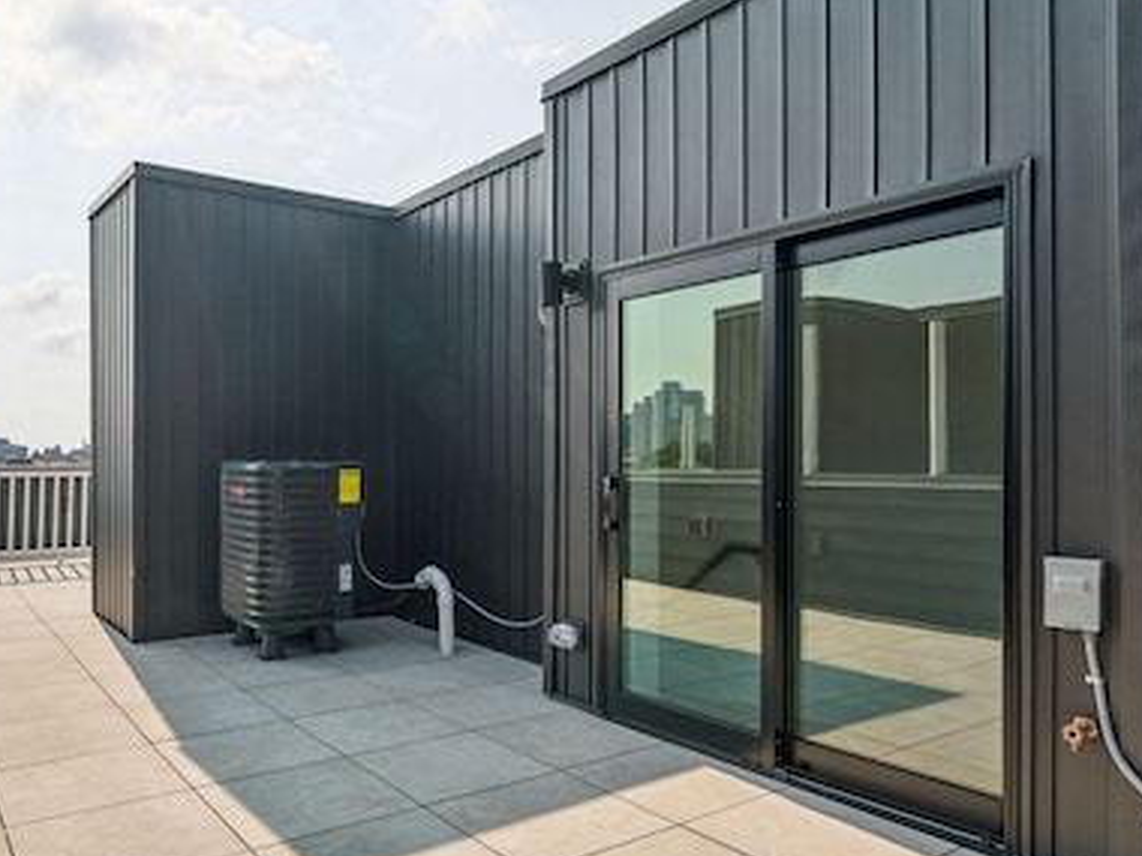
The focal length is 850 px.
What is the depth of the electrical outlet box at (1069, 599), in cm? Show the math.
Endpoints: (1073, 556), (1073, 633)
Actual size ≈ 20.1 cm
Size in the image = 633 − 556 = 77 px
Distance = focal length × actual size / size in the image = 850 × 20.1 / 77 = 221.9 cm
